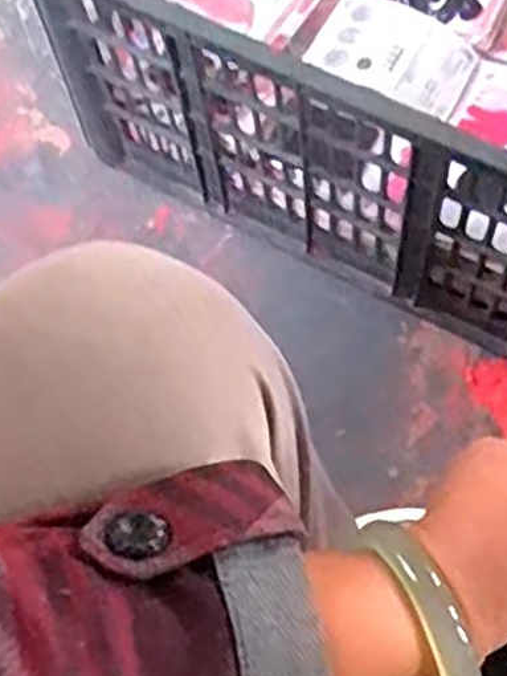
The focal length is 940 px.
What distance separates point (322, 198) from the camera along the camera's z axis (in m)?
0.762

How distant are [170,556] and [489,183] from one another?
0.409m

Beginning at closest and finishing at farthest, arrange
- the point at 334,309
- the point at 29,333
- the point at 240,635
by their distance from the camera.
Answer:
the point at 240,635 → the point at 29,333 → the point at 334,309

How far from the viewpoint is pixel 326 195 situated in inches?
29.93

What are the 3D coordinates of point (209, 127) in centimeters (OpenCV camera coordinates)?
(-3.4, -16.8, 75.6)

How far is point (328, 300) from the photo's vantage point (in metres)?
0.848

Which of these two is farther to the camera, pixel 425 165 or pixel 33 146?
pixel 33 146

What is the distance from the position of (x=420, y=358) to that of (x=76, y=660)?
57.3cm

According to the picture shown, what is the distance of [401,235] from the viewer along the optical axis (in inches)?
29.19

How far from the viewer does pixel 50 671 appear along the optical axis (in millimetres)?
268

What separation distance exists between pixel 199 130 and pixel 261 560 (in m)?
0.528

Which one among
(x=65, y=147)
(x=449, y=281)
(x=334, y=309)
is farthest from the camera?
(x=65, y=147)

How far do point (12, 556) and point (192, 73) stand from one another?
0.480 meters

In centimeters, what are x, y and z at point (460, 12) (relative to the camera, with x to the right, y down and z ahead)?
(18.2, -28.7, 81.6)

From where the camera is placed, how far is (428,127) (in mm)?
591

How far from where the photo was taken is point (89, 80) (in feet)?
2.629

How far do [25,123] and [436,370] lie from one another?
46.6 cm

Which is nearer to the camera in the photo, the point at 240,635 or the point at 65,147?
the point at 240,635

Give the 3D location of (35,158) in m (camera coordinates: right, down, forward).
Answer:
(-0.211, -0.174, 0.929)

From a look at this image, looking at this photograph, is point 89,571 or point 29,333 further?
point 29,333

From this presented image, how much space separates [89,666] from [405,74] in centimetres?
62.3

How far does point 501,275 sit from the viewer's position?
28.34 inches

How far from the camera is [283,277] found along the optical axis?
86.0 centimetres
